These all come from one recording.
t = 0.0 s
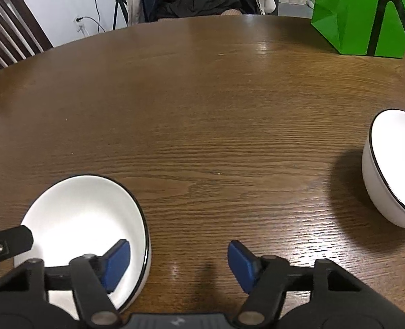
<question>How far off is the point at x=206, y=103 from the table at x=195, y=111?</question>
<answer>0.6 inches</answer>
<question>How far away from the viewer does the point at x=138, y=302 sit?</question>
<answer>7.0 inches</answer>
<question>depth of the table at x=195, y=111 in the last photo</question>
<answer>11.0 inches</answer>
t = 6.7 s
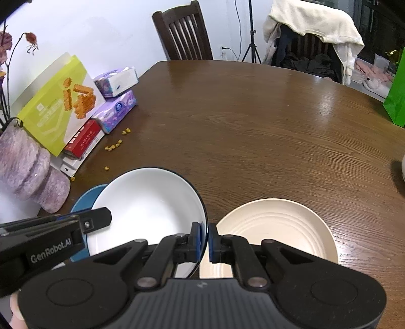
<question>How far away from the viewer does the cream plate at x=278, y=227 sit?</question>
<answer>10.5 inches</answer>
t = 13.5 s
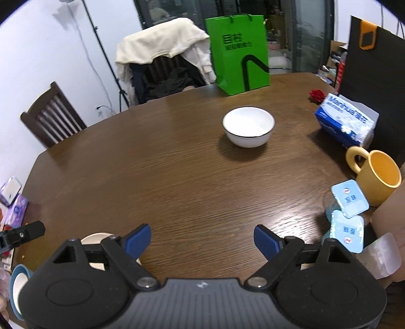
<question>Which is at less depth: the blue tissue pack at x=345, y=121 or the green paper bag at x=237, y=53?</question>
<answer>The blue tissue pack</answer>
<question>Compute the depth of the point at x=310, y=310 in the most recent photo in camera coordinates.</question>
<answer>1.5 inches</answer>
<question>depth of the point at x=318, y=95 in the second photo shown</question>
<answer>17.5 inches</answer>
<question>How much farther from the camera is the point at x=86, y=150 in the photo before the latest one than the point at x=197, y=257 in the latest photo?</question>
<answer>5.1 inches</answer>
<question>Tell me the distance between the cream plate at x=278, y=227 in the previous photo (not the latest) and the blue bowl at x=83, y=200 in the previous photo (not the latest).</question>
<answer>13.1 inches</answer>
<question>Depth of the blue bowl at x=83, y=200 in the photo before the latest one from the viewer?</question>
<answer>11.4 inches</answer>
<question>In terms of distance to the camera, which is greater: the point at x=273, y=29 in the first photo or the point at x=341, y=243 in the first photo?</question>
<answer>The point at x=273, y=29 in the first photo</answer>
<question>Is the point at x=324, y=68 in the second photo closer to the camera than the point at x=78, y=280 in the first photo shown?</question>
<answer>No</answer>
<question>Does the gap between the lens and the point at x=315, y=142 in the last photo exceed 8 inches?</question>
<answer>Yes</answer>
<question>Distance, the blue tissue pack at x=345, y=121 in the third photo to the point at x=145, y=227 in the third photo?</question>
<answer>17.0 inches</answer>
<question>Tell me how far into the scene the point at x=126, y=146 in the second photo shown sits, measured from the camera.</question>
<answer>17.1 inches</answer>
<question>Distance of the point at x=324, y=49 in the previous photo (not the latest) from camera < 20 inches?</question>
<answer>No</answer>
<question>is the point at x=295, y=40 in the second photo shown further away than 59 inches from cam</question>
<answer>No</answer>
